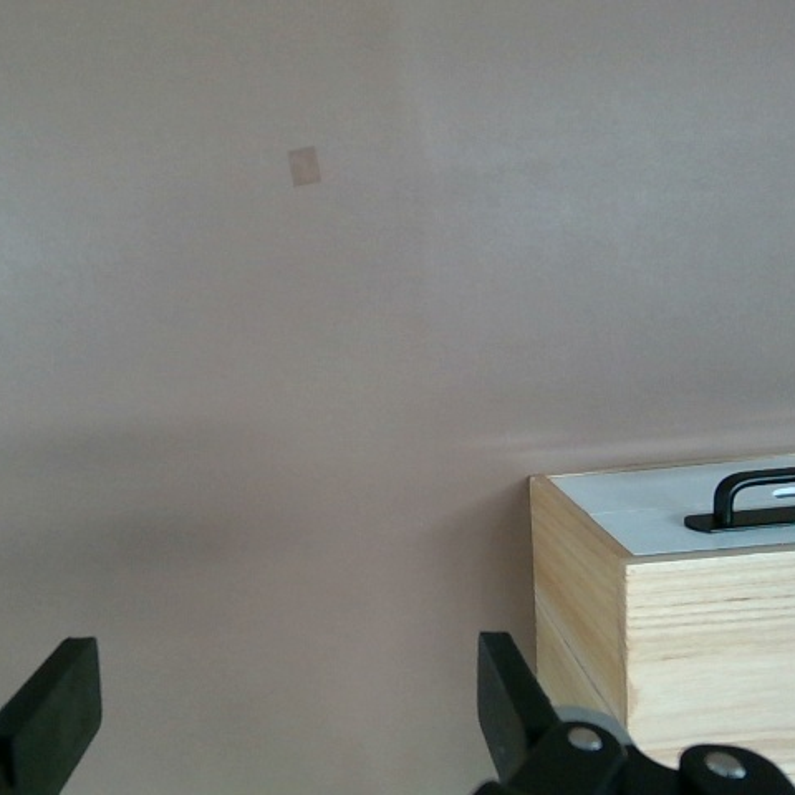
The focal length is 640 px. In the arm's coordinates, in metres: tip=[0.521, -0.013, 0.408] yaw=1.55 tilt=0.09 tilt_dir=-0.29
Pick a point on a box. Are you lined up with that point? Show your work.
Box: pixel (696, 636)
Where the gripper would land: (330, 394)
Error right in the image ≈ 0.223 m
Error up in the image ≈ -0.118 m
Image right, in the arm's axes = (cos(yaw), sin(yaw)) = (cos(1.55), sin(1.55)) = (0.021, 1.000)
Image up, in the arm's axes = (-sin(yaw), cos(yaw)) = (-1.000, 0.021)
Move = error right × image right + error up × image up = 0.223 × (0.021, 1.000) + (-0.118) × (-1.000, 0.021) = (0.123, 0.221) m
Target = tip + move = (0.521, -0.013) + (0.123, 0.221) = (0.644, 0.208) m
Distance to move = √(0.123² + 0.221²) = 0.253 m
Lined up (within 0.02 m)? 0.253 ≥ 0.02, so no
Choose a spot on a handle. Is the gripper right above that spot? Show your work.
Handle: pixel (726, 517)
Where the gripper would land: (330, 394)
Error right in the image ≈ 0.261 m
Error up in the image ≈ -0.062 m
Image right, in the arm's axes = (cos(yaw), sin(yaw)) = (cos(1.55), sin(1.55)) = (0.021, 1.000)
Image up, in the arm's axes = (-sin(yaw), cos(yaw)) = (-1.000, 0.021)
Move = error right × image right + error up × image up = 0.261 × (0.021, 1.000) + (-0.062) × (-1.000, 0.021) = (0.067, 0.260) m
Target = tip + move = (0.521, -0.013) + (0.067, 0.260) = (0.588, 0.247) m
Distance to move = √(0.067² + 0.260²) = 0.268 m
Lined up (within 0.02 m)? 0.268 ≥ 0.02, so no
